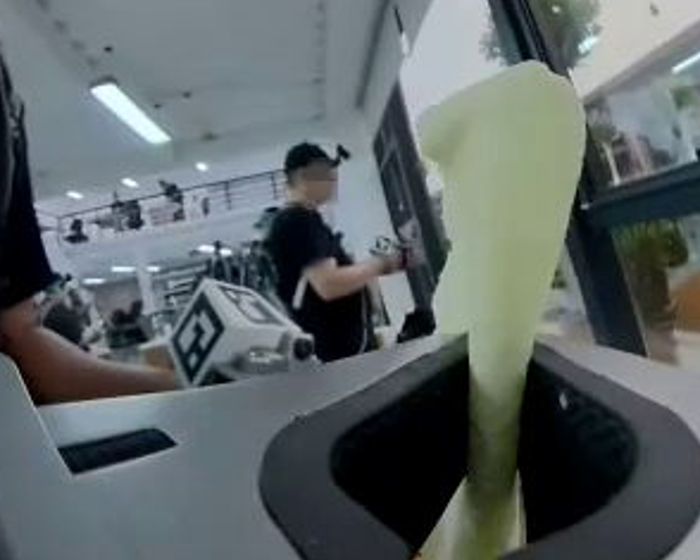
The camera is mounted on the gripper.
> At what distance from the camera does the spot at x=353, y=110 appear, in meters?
3.451 m.
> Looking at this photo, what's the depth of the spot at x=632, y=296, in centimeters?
84.1 cm.
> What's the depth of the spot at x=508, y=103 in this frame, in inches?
3.1 in.
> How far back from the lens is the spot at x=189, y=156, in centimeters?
400.7 cm.
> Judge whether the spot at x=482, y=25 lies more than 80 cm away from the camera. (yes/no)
Yes.
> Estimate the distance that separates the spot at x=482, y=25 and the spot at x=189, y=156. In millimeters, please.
3799 mm.
